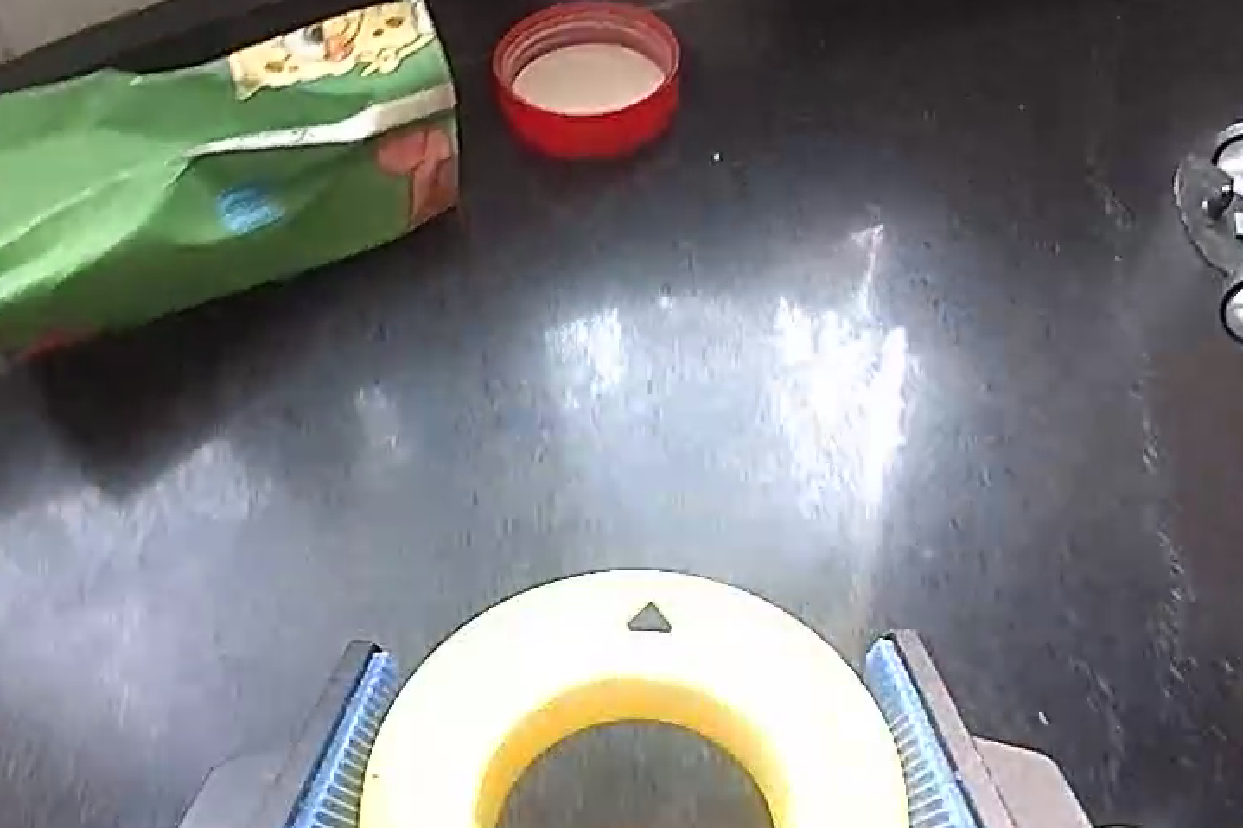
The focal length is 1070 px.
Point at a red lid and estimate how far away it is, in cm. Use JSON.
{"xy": [588, 76], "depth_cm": 27.8}
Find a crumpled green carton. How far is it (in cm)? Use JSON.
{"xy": [204, 184], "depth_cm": 22.8}
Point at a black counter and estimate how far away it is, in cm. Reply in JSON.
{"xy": [790, 348], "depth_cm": 24.3}
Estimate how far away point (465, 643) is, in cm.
11.0
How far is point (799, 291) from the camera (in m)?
0.252
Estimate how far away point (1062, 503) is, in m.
0.219
